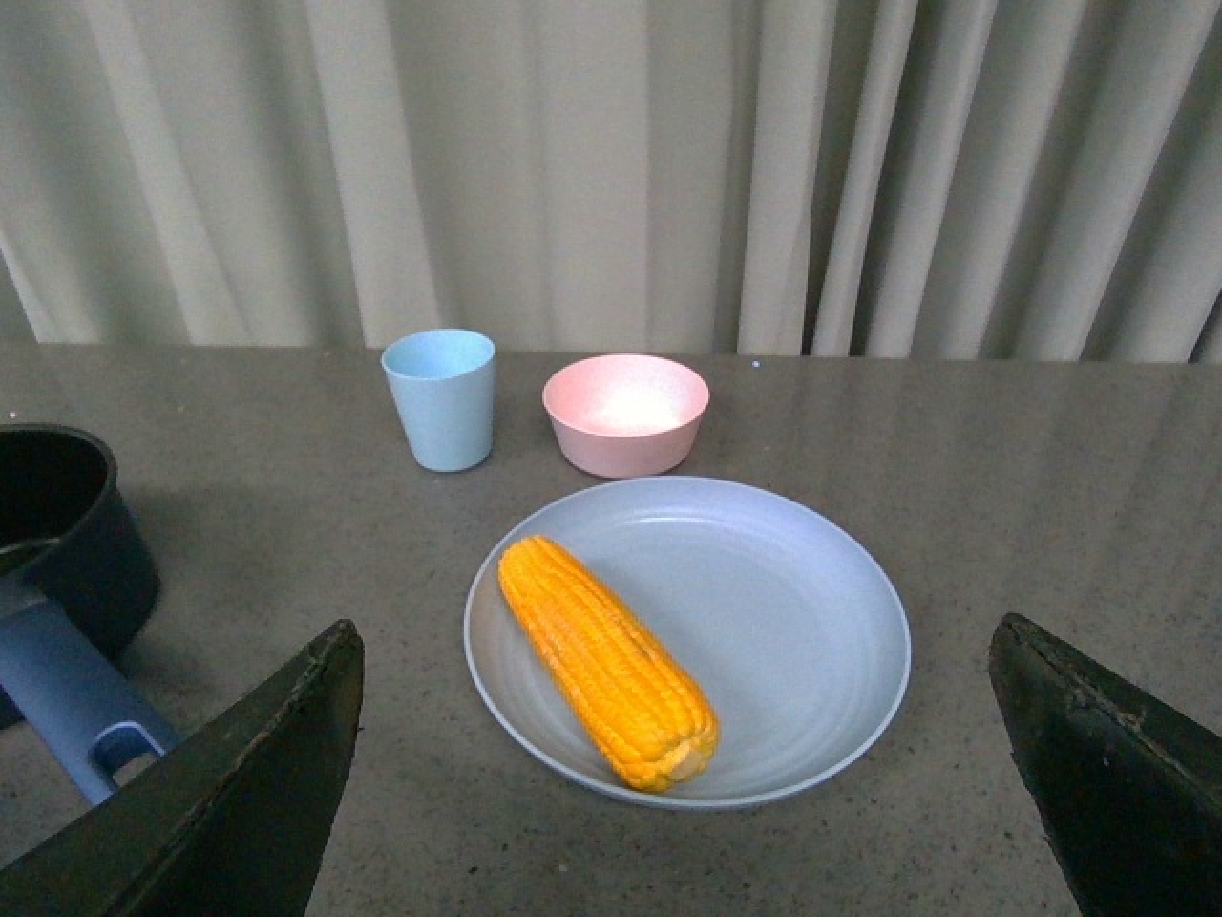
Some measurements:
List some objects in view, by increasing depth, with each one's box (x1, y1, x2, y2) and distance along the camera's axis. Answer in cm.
1. yellow corn cob: [498, 535, 720, 793]; 31.2 cm
2. black pot: [0, 424, 178, 802]; 36.9 cm
3. white plate: [464, 476, 911, 810]; 40.5 cm
4. light blue cup: [382, 329, 495, 472]; 48.9 cm
5. pink bowl: [542, 353, 710, 478]; 59.5 cm
6. white curtain: [0, 0, 1222, 361]; 62.0 cm

